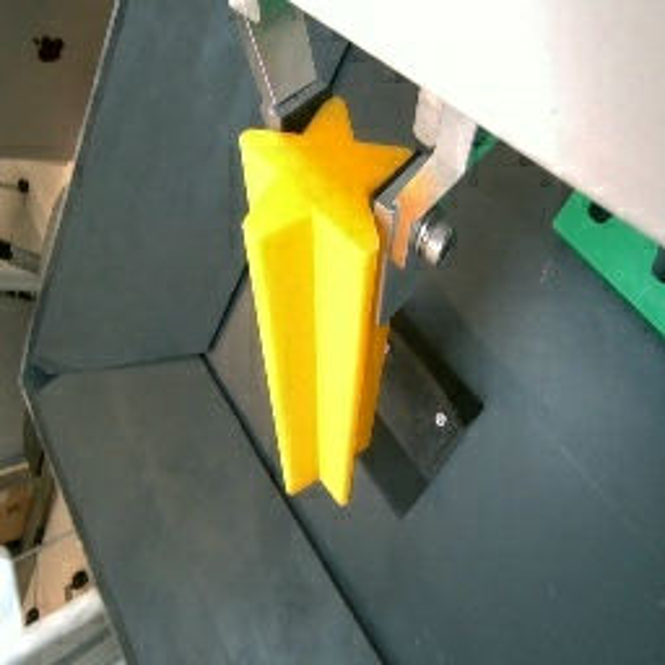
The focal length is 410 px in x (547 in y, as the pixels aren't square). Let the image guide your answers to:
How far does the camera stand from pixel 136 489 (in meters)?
0.491

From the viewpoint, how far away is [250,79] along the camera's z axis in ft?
1.414

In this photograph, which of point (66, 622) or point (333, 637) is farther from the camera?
point (66, 622)

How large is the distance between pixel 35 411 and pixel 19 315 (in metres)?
0.960

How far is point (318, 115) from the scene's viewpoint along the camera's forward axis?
0.140m

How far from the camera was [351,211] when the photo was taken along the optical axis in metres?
0.116

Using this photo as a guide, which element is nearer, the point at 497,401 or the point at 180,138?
the point at 497,401

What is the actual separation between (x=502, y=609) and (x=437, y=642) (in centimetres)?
7.4

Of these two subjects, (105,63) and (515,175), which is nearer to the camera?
(515,175)

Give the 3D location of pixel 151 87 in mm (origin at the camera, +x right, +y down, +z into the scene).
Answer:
(-185, -197, 430)

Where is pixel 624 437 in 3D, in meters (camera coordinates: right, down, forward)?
(0.234, 0.062, 0.314)

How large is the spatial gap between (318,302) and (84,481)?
1.604ft

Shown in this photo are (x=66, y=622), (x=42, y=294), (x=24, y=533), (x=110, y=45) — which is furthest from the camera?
(x=24, y=533)

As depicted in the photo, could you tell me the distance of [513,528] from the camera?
35.9cm

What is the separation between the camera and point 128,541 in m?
0.469

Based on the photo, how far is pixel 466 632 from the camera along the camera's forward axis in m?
0.385

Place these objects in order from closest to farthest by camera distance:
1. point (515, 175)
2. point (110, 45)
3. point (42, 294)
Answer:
1. point (515, 175)
2. point (110, 45)
3. point (42, 294)

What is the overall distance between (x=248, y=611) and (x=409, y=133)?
414mm

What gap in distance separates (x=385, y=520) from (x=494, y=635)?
124 millimetres

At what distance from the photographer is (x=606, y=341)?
318 mm

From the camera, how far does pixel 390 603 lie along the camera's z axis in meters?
0.426

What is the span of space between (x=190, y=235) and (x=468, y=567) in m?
0.409

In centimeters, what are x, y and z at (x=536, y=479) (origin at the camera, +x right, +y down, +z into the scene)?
(18.3, 9.5, 34.8)
